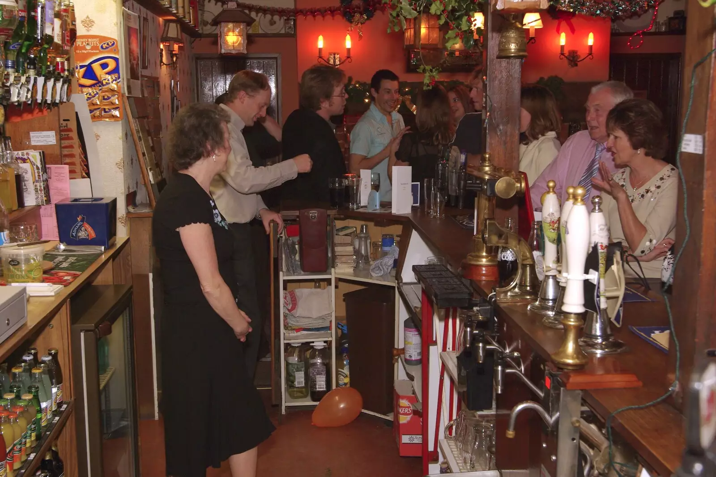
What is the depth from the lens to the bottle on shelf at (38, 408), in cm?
225.2
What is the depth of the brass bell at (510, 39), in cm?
251.4
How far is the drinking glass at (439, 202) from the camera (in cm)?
397.1
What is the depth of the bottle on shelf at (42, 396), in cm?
233.4
